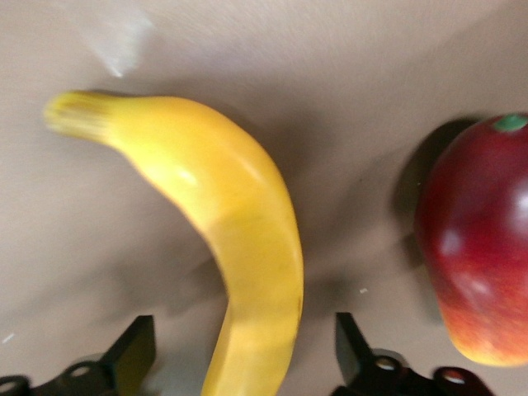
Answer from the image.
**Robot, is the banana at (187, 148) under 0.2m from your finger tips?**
yes

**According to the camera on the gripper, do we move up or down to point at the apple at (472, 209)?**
Go up to aim at the apple.

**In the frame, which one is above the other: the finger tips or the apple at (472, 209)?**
In the frame, the apple at (472, 209) is above the finger tips.

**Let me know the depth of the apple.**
Roughly 0.115m.

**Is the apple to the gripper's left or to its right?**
Right, that's it.

